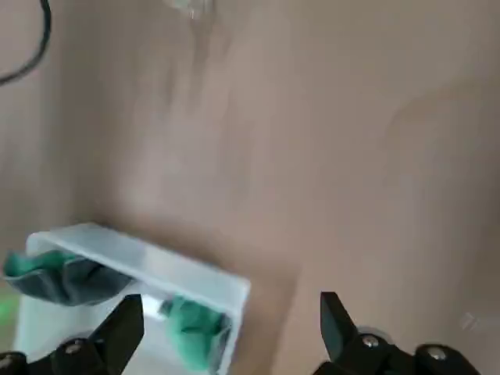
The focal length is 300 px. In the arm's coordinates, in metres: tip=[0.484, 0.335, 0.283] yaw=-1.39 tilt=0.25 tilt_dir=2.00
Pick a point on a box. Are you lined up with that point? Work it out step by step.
Box: at (155, 266)
Going straight down, the gripper lands at: (293, 193)
Gap right in the picture ~ -0.198 m
Gap up in the picture ~ -0.111 m
Picture right, in the arm's axes = (cos(yaw), sin(yaw)) = (cos(-1.39), sin(-1.39)) = (0.180, -0.984)
Picture up, in the arm's axes = (-sin(yaw), cos(yaw)) = (0.984, 0.180)
Move = gap right * picture right + gap up * picture up = -0.198 * (0.180, -0.984) + (-0.111) * (0.984, 0.180) = (-0.145, 0.175) m
Target = tip + move = (0.484, 0.335) + (-0.145, 0.175) = (0.339, 0.510) m
Length of the move = sqrt((-0.145)**2 + 0.175**2) = 0.227 m
Lined up (within 0.02 m)? 0.227 >= 0.02, so no
